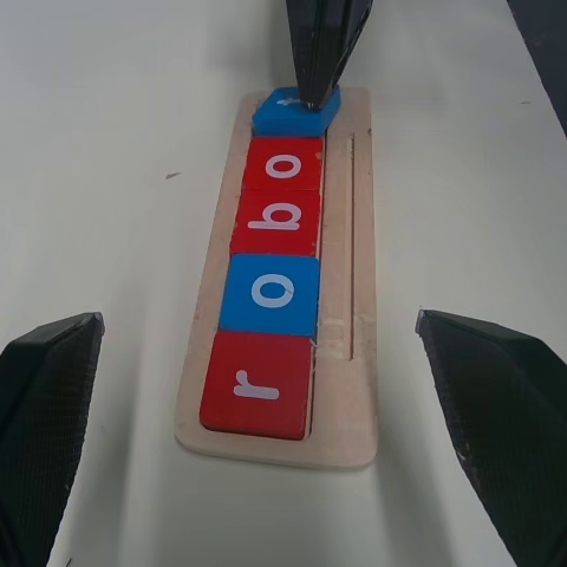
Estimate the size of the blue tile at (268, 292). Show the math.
Physical span: about 2.7 cm
Edge pixels: (226, 289), (317, 297)
Apparent span = sqrt((317 - 226)^2 + (297 - 289)^2) = 91 px
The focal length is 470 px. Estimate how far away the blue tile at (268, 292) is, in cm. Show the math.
Distance from the camera = focal length * physical span / apparent span = 470 * 2.7 / 91 = 13.9 cm
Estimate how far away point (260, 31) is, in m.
0.250
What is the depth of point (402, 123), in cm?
19.0
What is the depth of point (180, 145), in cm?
20.4
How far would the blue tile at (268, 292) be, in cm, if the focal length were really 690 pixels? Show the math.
Distance from the camera = focal length * physical span / apparent span = 690 * 2.7 / 91 = 20.5 cm
